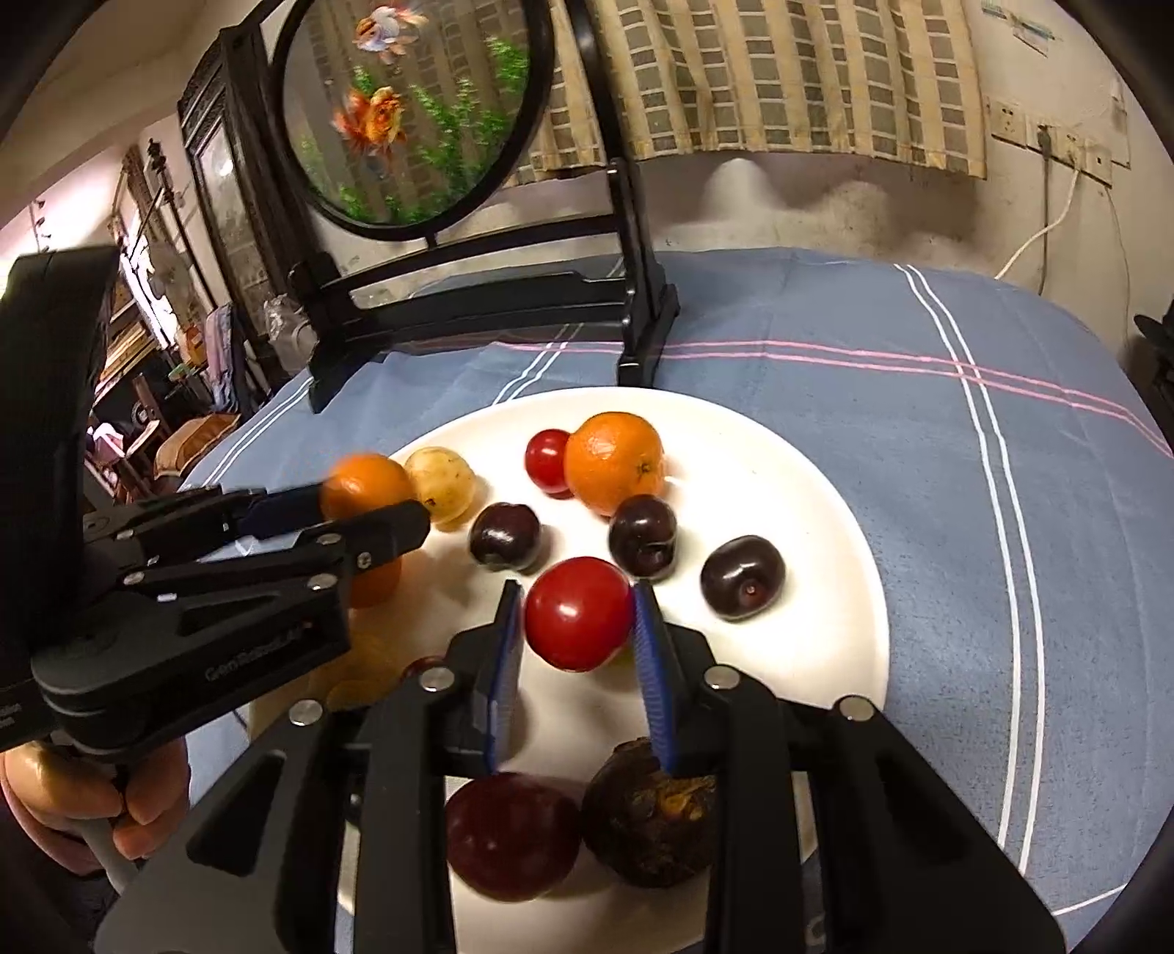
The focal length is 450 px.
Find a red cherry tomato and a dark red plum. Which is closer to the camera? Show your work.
Red cherry tomato: at (578, 613), depth ~ 10.9 cm
Dark red plum: at (511, 837), depth ~ 8.4 cm
Comparison: 8.4 < 10.9
Closer to the camera: dark red plum
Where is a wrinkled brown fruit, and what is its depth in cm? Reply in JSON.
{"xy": [650, 812], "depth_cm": 9.1}
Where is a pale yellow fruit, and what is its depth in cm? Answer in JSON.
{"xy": [441, 485], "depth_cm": 21.0}
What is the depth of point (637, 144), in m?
0.64
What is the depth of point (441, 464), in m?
0.21
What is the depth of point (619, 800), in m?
0.10
